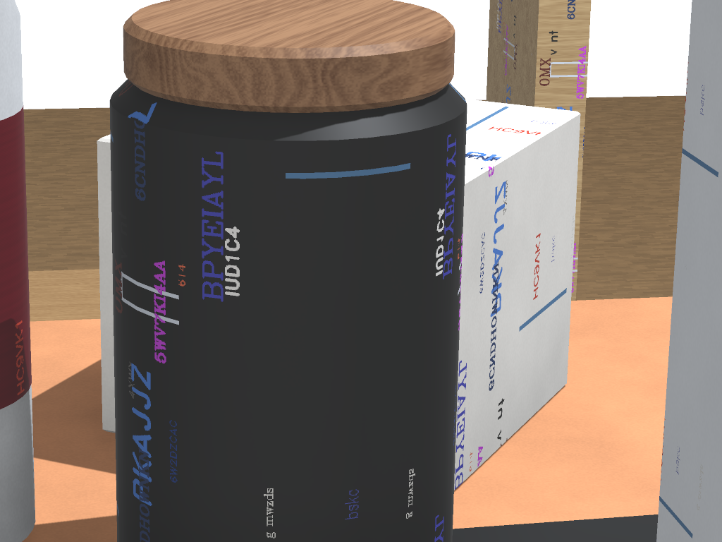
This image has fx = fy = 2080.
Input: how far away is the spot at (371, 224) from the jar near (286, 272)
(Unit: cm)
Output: Around 2.2 centimetres
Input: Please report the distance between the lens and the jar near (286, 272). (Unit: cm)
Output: Around 47.4 centimetres
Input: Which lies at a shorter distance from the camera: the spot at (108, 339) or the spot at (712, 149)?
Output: The spot at (712, 149)
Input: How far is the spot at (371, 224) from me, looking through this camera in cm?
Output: Around 47.6 centimetres
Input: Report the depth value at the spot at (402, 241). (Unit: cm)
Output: Around 48.2 centimetres
